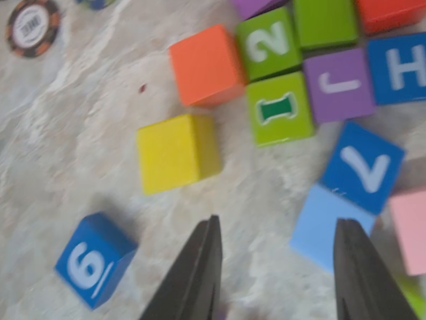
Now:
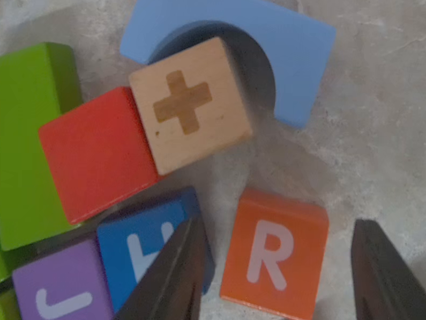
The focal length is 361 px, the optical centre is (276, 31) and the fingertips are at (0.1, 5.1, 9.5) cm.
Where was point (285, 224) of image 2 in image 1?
out of view
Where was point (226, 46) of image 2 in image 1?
out of view
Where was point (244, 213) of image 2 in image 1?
out of view
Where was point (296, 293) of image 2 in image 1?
out of view
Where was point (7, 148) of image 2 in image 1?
out of view
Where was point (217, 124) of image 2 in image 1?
out of view
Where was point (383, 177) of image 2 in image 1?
out of view
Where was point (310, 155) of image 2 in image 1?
out of view
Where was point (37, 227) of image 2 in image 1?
[328, 33]
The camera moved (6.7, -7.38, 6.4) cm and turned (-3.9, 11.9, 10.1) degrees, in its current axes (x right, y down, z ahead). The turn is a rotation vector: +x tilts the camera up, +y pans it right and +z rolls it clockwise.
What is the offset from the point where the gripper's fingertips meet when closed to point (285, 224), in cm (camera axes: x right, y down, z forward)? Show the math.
Same point in image 1: out of view, so can't triangulate
Depth by eye ≈ 11.7 cm
Right of the camera ≈ 0.3 cm
Down from the camera ≈ 5.8 cm
Offset = (right, down, depth) − fingertips = (0.3, 5.8, 11.7) − (0.1, 5.1, 9.5) = (0.2, 0.7, 2.2) cm
Between the fingers? no
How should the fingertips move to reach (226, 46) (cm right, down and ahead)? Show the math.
Same point in image 1: out of view, so can't triangulate
Depth by eye ≈ 11.4 cm
Right of the camera = (x − centre x) × depth / focal length = (226 − 276) × 11.4 / 361 = -1.6 cm
Down from the camera = (y − centre y) × depth / focal length = (46 − 31) × 11.4 / 361 = 0.5 cm
Offset = (right, down, depth) − fingertips = (-1.6, 0.5, 11.4) − (0.1, 5.1, 9.5) = (-1.7, -4.6, 1.9) cm
Between the fingers? no
